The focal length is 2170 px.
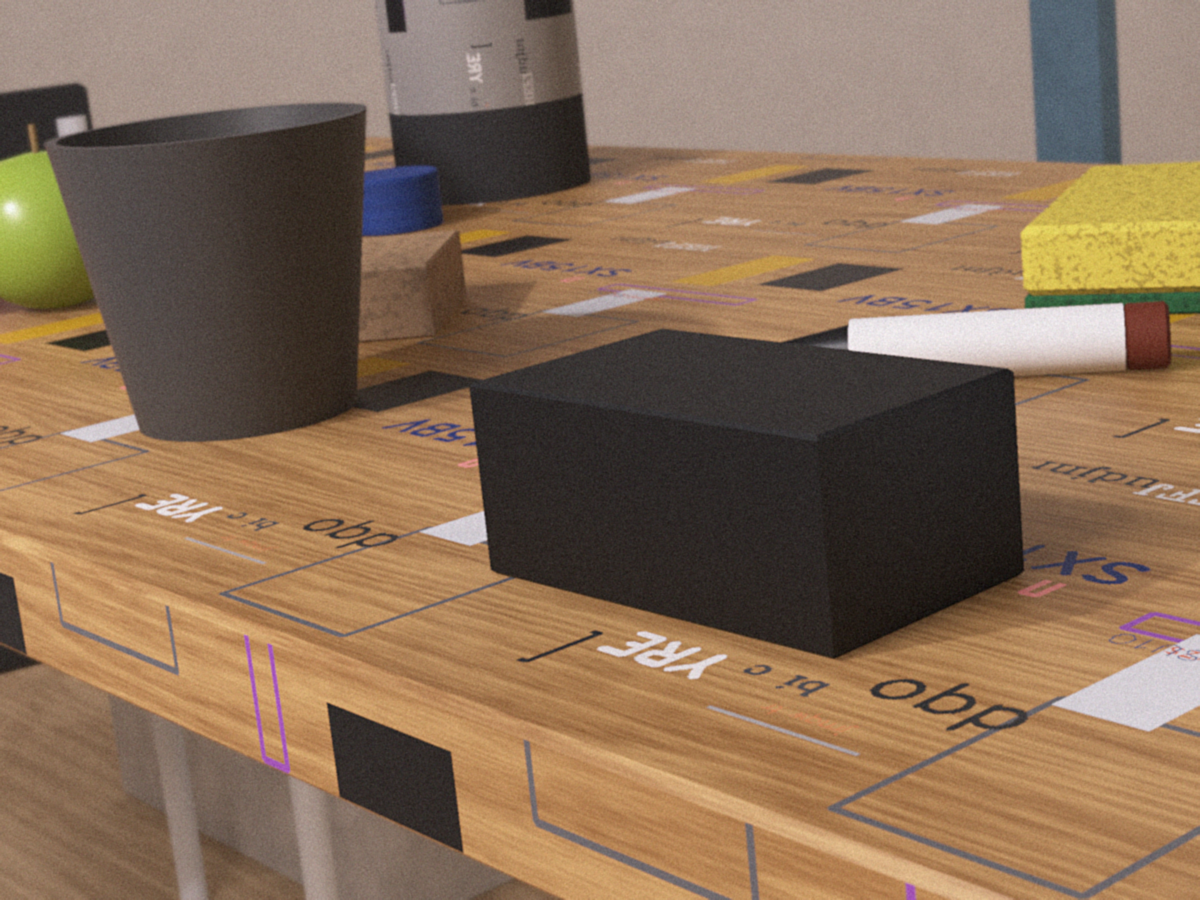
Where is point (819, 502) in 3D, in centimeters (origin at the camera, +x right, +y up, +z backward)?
(3.6, -0.9, -35.3)

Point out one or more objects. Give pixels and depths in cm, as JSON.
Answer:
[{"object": "marker", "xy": [1019, 338], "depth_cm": 53.1}, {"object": "box", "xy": [754, 483], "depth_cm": 36.3}]

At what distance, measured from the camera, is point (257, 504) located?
1.619 ft

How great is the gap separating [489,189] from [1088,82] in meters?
1.404

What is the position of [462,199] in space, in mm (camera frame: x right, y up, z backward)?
(-60, 109, -947)

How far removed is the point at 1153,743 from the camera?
1.032ft

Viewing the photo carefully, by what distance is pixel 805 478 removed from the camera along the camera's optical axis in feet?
1.162

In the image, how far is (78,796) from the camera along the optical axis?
2.580 metres

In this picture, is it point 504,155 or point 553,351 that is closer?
point 553,351

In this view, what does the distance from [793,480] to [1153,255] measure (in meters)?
0.266

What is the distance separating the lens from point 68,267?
761 mm

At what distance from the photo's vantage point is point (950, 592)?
378 millimetres

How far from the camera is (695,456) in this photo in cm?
37.3

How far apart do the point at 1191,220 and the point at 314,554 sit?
0.883ft

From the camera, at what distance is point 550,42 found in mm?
942

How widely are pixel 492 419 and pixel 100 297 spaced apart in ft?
0.608

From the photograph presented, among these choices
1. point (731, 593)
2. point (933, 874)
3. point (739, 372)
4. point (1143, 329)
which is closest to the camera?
point (933, 874)

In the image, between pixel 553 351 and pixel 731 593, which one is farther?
pixel 553 351
